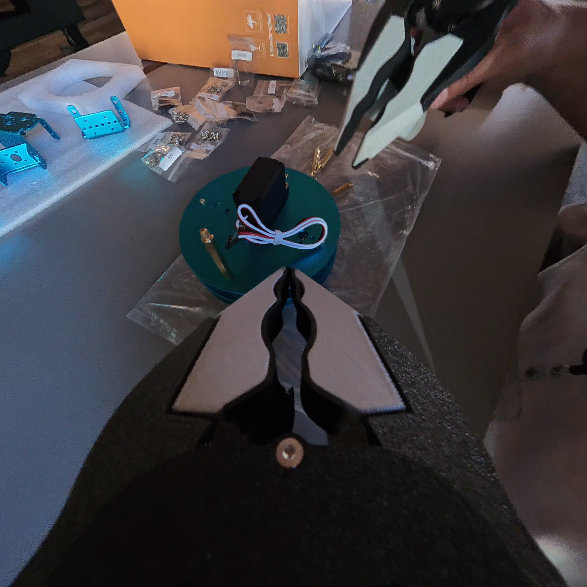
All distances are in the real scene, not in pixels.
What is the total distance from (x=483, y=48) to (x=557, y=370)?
224 millimetres

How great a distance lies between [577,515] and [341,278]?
7.27 inches

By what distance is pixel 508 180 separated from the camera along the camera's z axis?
263 mm

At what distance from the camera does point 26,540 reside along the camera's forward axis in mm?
137

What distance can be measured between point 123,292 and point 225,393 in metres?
0.193

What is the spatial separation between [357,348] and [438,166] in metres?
0.287

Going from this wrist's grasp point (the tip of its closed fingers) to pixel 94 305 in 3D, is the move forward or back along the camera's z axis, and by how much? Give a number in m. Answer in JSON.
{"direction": "forward", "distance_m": 0.052}

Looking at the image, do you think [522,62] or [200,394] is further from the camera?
[522,62]

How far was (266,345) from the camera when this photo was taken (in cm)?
8.3

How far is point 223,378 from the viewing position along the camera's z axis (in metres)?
0.072

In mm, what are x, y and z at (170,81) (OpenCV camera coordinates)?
(-189, -326, 379)

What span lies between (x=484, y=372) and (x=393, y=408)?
0.517 ft

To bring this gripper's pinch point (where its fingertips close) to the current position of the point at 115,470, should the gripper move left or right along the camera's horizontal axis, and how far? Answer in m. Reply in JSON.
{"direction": "left", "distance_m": 0.038}

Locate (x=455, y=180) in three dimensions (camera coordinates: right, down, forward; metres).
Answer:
(0.174, -0.121, 0.265)

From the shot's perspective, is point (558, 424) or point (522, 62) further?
point (522, 62)

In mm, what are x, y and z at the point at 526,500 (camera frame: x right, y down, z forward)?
(132, 117, 140)

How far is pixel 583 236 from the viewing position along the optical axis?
0.228 m

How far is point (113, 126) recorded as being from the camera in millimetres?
302

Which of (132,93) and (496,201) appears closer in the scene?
(496,201)

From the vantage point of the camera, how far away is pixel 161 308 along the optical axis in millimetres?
202

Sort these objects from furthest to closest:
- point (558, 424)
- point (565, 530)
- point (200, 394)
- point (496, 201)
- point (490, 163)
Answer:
point (490, 163)
point (496, 201)
point (558, 424)
point (565, 530)
point (200, 394)

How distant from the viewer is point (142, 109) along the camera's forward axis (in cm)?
33.5

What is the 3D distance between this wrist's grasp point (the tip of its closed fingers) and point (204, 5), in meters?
0.420

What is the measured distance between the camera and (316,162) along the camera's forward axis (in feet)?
0.897

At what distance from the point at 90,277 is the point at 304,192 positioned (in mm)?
201

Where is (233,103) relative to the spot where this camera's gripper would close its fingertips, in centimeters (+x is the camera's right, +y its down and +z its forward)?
(-7.9, -23.6, 17.2)

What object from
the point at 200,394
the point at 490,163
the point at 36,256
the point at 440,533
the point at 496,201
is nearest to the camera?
the point at 440,533
